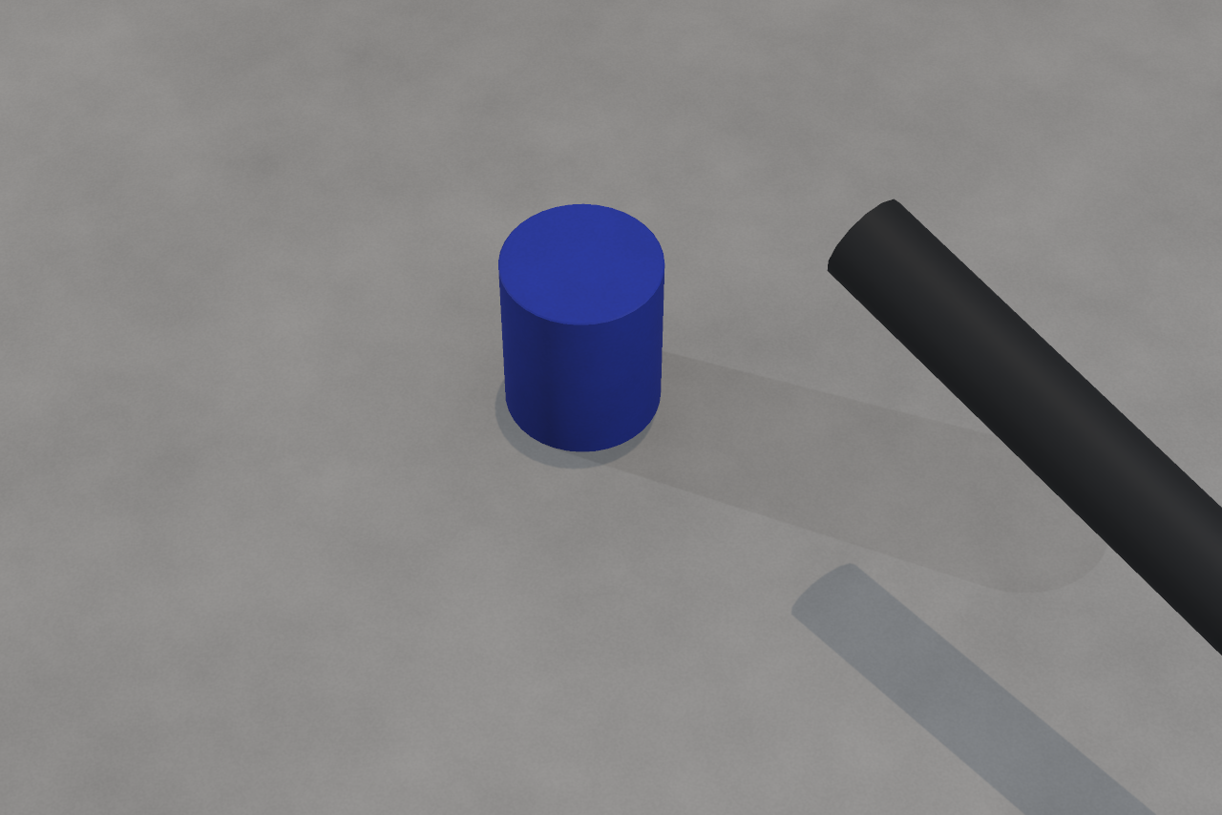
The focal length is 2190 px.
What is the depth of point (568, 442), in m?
0.59
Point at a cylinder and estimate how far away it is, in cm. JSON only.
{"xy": [581, 326], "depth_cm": 55.2}
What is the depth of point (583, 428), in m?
0.58
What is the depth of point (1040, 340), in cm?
46.4
